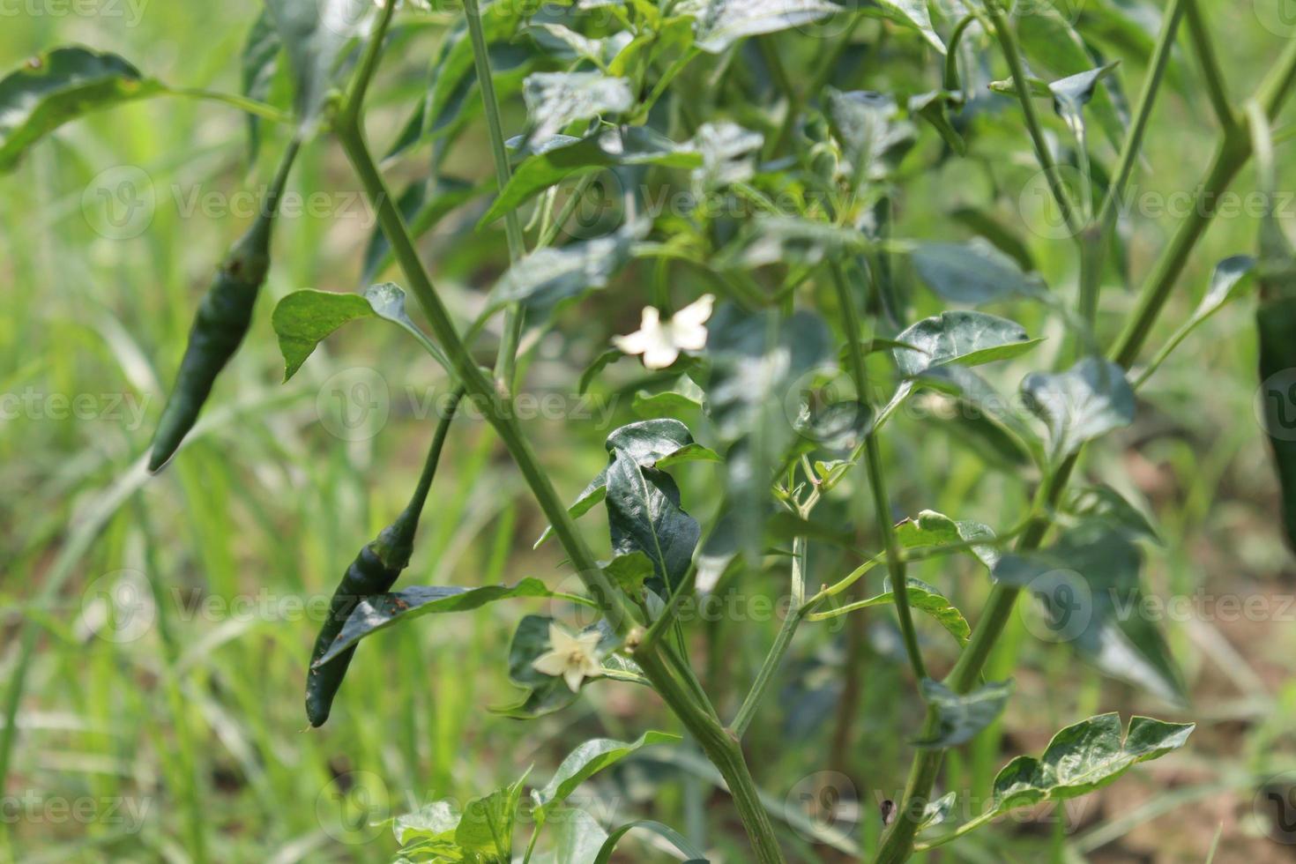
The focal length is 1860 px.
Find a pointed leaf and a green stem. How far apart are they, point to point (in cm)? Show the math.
Pointed leaf: at (587, 162), depth ~ 37.8 cm
Green stem: at (877, 477), depth ~ 39.0 cm
Offset in the image plane ~ 8.8 cm
Depth offset = 39.0 - 37.8 = 1.2 cm
Total distance = sqrt(offset in the image plane**2 + depth offset**2) = sqrt(8.8**2 + 1.2**2) = 8.9 cm
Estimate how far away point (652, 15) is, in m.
0.404
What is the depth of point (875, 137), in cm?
38.1
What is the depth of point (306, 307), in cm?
41.0
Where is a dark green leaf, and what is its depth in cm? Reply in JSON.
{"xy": [420, 605], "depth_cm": 40.9}
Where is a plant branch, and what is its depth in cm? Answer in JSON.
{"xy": [779, 642], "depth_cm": 43.5}
